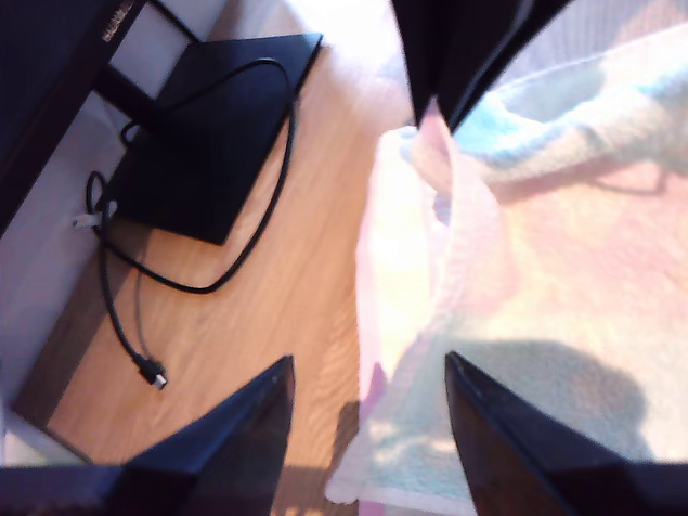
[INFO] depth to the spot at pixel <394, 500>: 208mm
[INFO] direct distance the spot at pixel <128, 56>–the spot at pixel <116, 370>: 269mm
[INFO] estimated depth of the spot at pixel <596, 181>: 221mm
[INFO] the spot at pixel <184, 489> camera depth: 72mm
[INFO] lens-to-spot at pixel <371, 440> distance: 217mm
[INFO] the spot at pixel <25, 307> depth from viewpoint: 394mm
